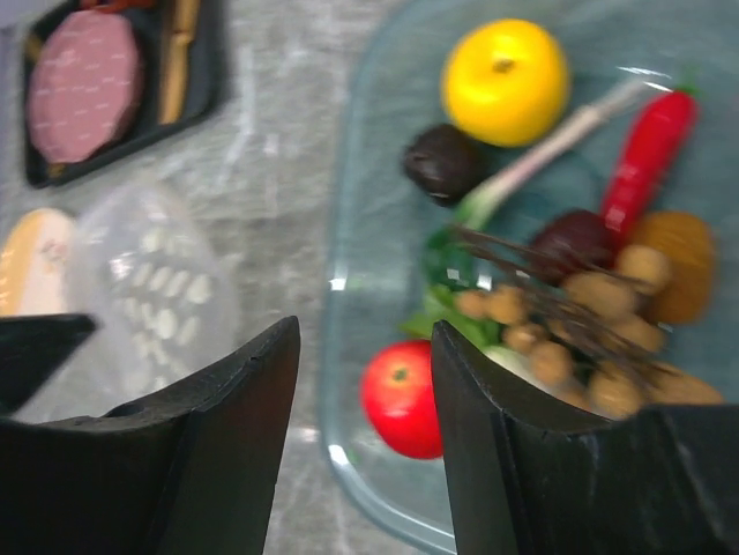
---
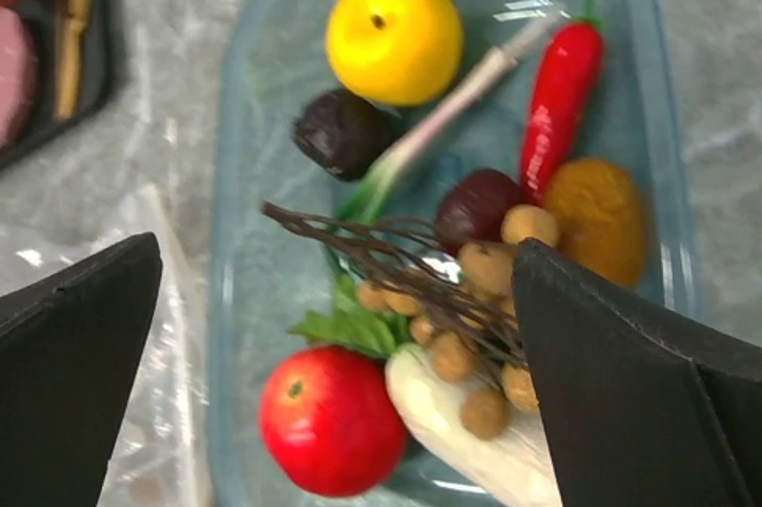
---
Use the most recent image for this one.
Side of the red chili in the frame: right.
